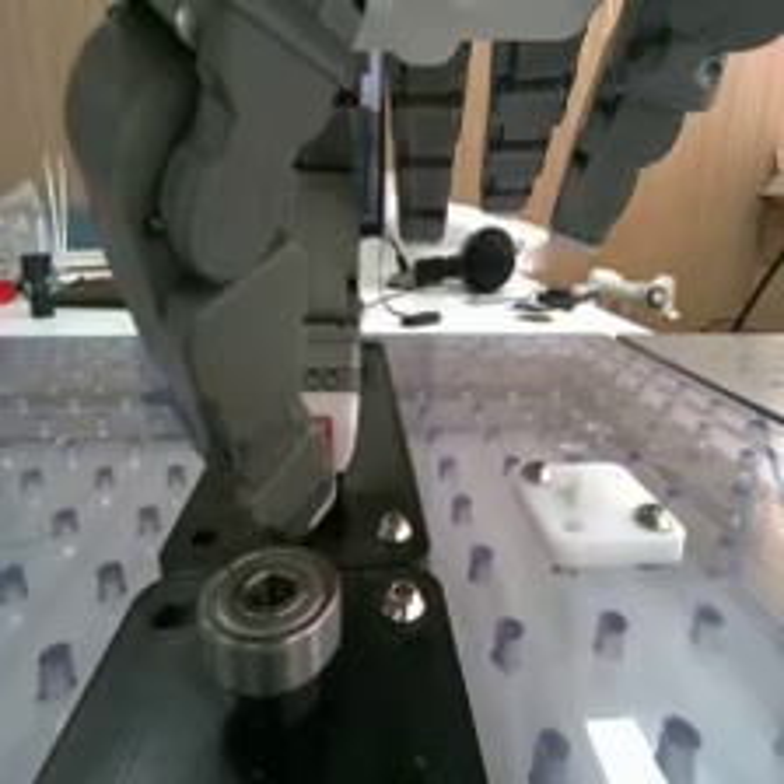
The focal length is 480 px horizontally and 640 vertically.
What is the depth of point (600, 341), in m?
0.359
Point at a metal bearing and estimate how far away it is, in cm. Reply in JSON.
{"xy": [271, 617], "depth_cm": 7.8}
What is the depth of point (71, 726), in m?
0.081
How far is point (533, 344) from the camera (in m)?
0.349
